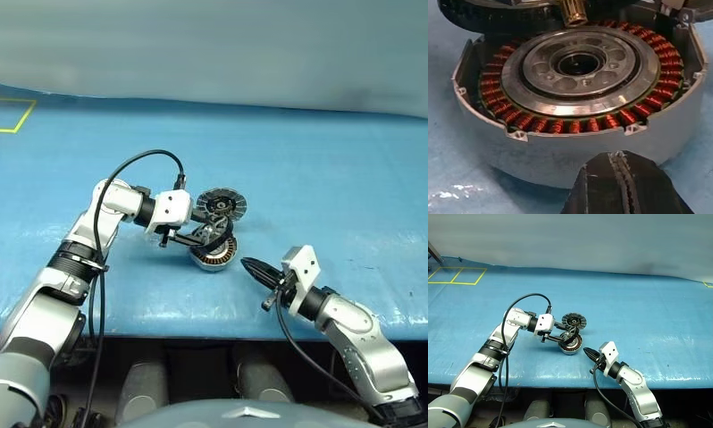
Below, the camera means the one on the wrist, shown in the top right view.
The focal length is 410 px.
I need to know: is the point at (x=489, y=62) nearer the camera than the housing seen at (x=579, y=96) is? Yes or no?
no
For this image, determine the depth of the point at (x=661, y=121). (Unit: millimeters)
It's roughly 123 millimeters from the lens.
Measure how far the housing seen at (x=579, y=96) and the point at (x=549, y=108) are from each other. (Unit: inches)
Estimated: 0.4 inches.
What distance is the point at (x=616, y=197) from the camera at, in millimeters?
The depth is 76 millimeters.
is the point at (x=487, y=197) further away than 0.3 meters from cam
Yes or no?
no
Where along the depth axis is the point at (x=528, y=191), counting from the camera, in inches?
Looks like 6.0 inches.
